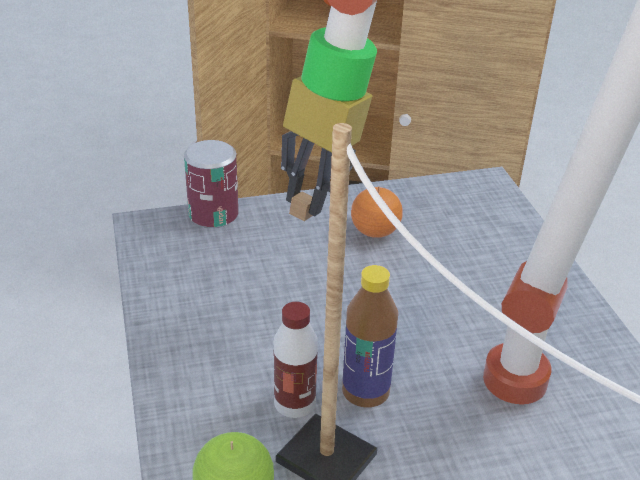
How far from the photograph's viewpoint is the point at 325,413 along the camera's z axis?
2.913 ft

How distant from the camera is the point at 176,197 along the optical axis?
8.500 ft

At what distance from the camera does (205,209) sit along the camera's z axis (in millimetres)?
1247

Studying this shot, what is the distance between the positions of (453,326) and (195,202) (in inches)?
16.09

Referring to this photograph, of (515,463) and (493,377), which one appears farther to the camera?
(493,377)

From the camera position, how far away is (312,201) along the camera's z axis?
1.02 meters

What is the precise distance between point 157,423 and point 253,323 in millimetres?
194

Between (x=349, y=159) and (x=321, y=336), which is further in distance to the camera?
(x=321, y=336)

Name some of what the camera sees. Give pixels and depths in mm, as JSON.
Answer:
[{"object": "cube", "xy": [301, 206], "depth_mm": 1024}]

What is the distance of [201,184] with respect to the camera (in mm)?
1222

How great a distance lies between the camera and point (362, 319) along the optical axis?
92.9cm

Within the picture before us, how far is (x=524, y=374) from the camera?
39.40 inches

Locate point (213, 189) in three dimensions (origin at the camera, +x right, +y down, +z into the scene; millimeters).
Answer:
(-150, -71, 1226)

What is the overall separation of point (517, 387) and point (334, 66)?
418 millimetres

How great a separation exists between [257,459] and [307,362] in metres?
0.13

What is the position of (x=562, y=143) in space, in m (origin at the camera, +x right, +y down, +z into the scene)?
(0.811, -0.323, 2.902)

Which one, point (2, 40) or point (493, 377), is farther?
point (2, 40)

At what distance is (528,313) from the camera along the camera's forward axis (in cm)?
93.4
